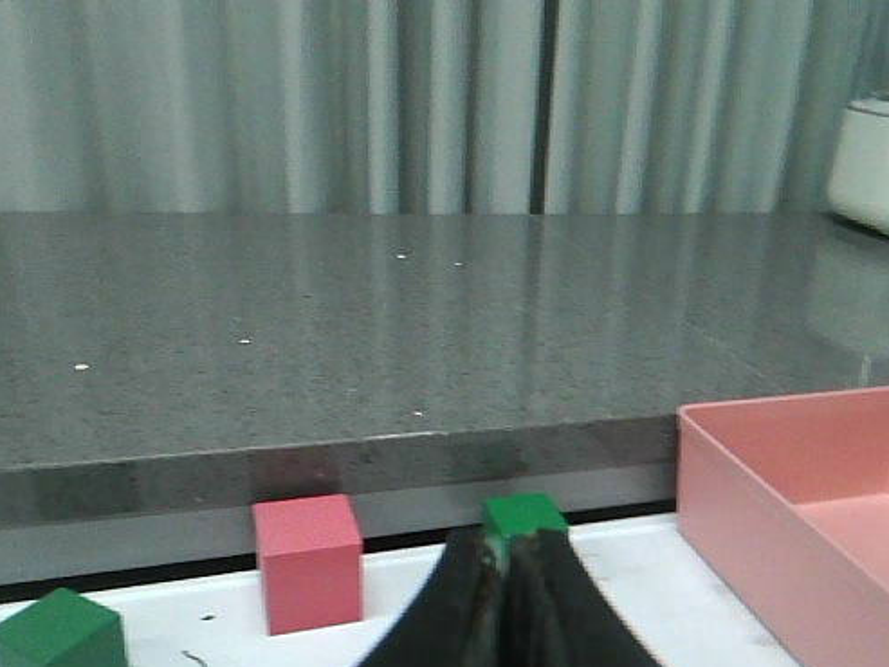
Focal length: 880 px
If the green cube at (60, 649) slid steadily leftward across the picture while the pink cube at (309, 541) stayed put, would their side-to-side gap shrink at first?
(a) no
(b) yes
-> a
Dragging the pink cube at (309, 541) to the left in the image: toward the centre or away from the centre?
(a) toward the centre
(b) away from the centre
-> b
